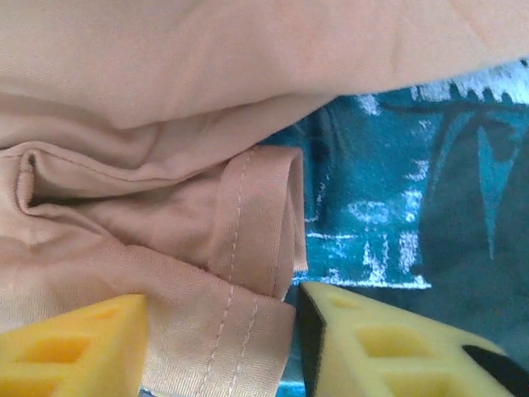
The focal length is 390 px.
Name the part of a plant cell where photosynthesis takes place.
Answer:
The chloroplast
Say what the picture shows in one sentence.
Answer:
The picture shows a close view of a folded tan garment on a teal patterned surface, with yellow gripper fingers at the bottom.
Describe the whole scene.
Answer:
A tan fabric garment with stitched hems lies in folds across the left and top of the view. Beneath it, on the right, is a teal and dark surface with whitish, streaky markings. Two yellow gripper fingers with cut-outs reach in from the bottom edge.
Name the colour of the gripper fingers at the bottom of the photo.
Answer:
Yellow
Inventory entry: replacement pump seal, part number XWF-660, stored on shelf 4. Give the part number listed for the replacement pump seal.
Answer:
XWF-660
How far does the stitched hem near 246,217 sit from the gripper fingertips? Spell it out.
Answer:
two centimetres
